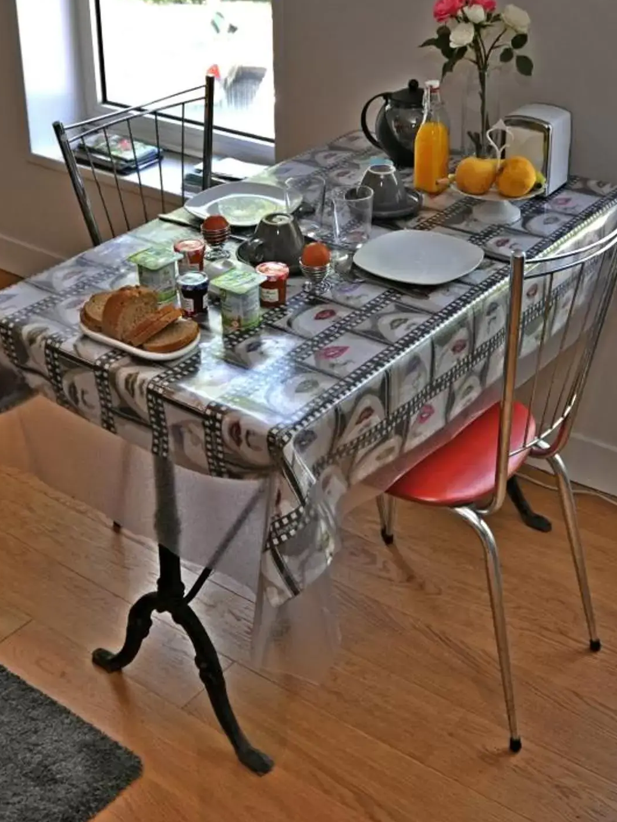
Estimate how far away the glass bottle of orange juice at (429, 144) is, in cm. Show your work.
Opposite edges: (431, 80), (431, 195)
Physical size ≈ 22.7 cm
Size in the image = 195 - 80 = 115 px
Focal length ≈ 1180 px
Depth = focal length * physical size / size in the image = 1180 * 22.7 / 115 = 232.9 cm
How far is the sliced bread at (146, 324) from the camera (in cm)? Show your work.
Opposite edges: (118, 338), (181, 309)
Physical size ≈ 10.5 cm
Size in the image = sqrt((181 - 118)^2 + (338 - 309)^2) = 69 px
Depth = focal length * physical size / size in the image = 1180 * 10.5 / 69 = 179.6 cm
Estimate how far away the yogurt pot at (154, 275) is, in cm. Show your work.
Opposite edges: (162, 247), (162, 301)
Physical size ≈ 8.7 cm
Size in the image = 301 - 247 = 54 px
Depth = focal length * physical size / size in the image = 1180 * 8.7 / 54 = 190.1 cm
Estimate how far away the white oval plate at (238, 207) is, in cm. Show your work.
Opposite edges: (193, 196), (290, 210)
Physical size ≈ 19.1 cm
Size in the image = sqrt((290 - 193)^2 + (210 - 196)^2) = 98 px
Depth = focal length * physical size / size in the image = 1180 * 19.1 / 98 = 230.0 cm
